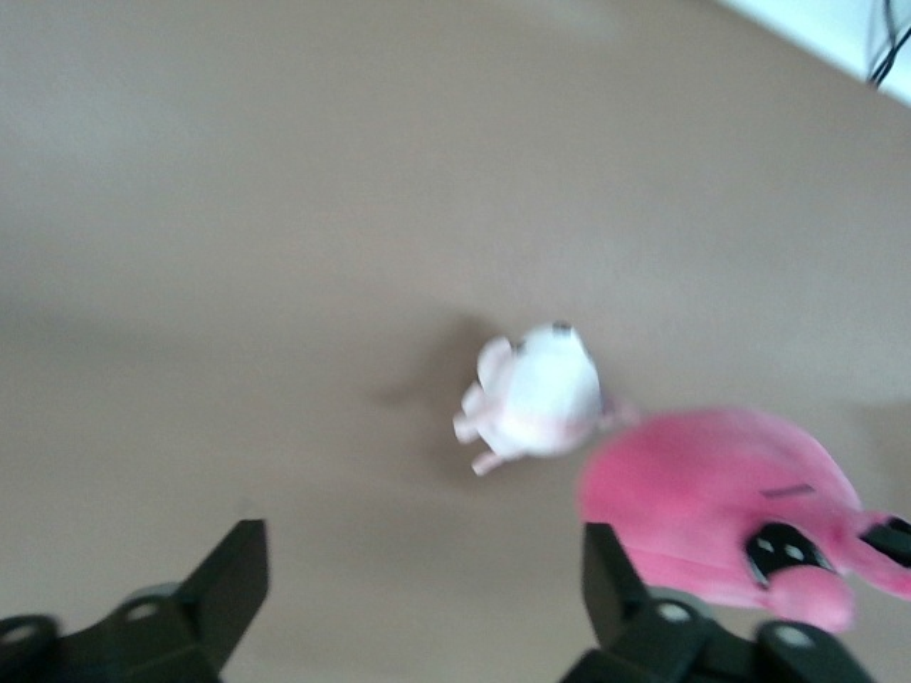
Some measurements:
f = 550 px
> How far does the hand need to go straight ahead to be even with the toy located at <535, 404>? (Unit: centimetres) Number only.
33
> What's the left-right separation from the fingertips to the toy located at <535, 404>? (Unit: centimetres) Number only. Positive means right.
8
